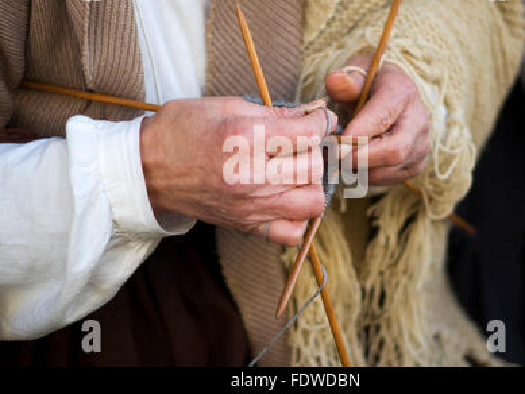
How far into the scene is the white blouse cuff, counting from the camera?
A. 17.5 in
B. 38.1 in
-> A
